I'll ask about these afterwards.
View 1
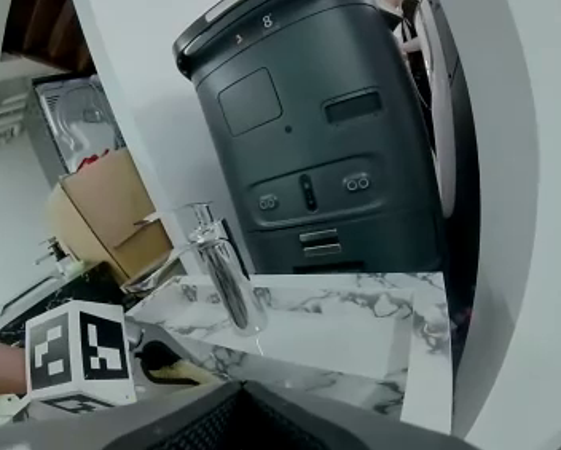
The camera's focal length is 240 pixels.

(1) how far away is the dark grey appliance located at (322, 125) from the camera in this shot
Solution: Approximately 52.2 cm.
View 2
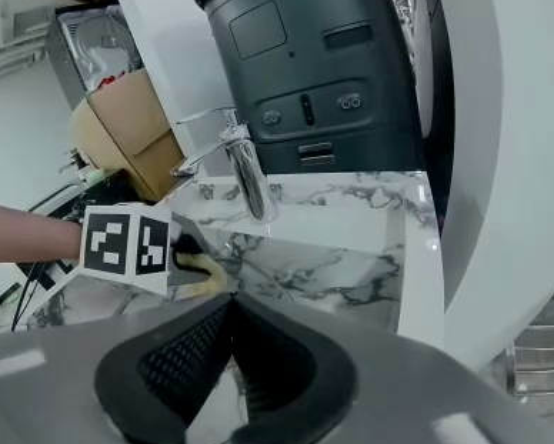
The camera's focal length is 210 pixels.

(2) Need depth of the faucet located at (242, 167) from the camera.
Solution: Approximately 27.8 cm.
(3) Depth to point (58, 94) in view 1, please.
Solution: Approximately 105.6 cm.
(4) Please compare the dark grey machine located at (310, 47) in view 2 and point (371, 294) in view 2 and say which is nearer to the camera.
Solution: Point (371, 294) in view 2.
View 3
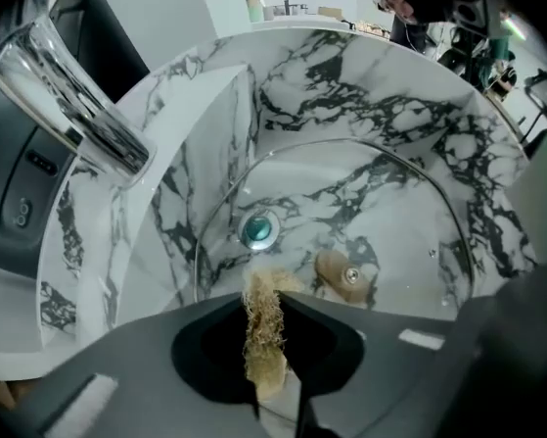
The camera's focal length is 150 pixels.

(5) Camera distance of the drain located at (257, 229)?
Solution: Approximately 20.1 cm.
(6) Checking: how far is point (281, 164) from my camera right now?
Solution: Approximately 23.4 cm.
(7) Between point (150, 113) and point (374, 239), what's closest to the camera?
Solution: Point (150, 113).
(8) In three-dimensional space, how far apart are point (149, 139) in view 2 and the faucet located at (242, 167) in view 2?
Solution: Approximately 58.5 cm.
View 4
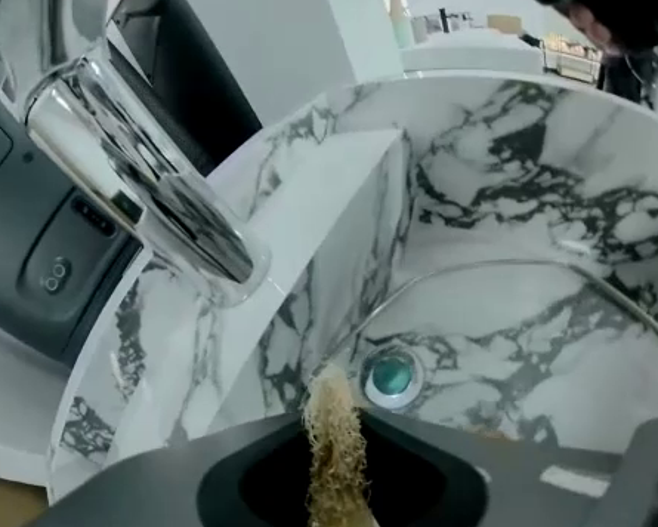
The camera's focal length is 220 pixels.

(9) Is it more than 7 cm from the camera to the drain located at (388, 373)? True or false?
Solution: True.
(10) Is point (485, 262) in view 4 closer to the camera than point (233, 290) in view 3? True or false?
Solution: False.
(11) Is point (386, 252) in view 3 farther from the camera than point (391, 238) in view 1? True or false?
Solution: False.
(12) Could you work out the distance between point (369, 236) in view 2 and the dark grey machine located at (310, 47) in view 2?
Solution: Approximately 47.7 cm.
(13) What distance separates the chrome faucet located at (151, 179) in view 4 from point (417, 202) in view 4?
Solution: Approximately 25.9 cm.
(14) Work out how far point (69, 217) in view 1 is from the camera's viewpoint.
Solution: Approximately 61.9 cm.
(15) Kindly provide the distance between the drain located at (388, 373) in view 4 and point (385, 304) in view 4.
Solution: Approximately 7.5 cm.
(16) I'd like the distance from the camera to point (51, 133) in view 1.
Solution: Approximately 103.7 cm.
